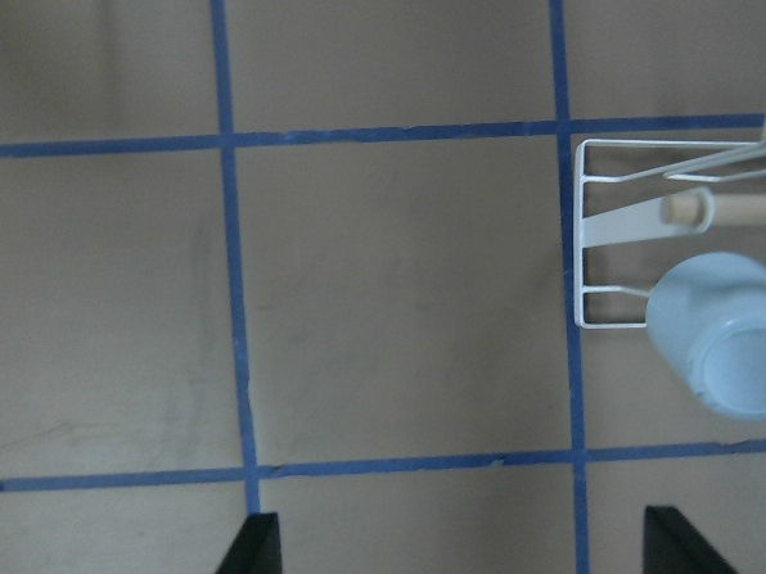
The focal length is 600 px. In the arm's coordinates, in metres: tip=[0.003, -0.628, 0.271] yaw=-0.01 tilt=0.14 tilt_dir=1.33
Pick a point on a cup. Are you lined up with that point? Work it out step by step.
Cup: pixel (724, 321)
Going straight down, the gripper lands at: (421, 397)
Offset right in the picture ≈ 0.137 m
Offset up in the picture ≈ 0.050 m
Picture right, in the arm's axes = (cos(yaw), sin(yaw)) = (cos(-0.01), sin(-0.01)) = (1.000, -0.010)
Picture up, in the arm's axes = (-sin(yaw), cos(yaw)) = (0.010, 1.000)
Move = offset right * picture right + offset up * picture up = 0.137 * (1.000, -0.010) + 0.050 * (0.010, 1.000) = (0.138, 0.049) m
Target = tip + move = (0.003, -0.628) + (0.138, 0.049) = (0.141, -0.579) m
Distance to move = sqrt(0.138^2 + 0.049^2) = 0.146 m
Lined up (within 0.02 m)? 0.146 >= 0.02, so no
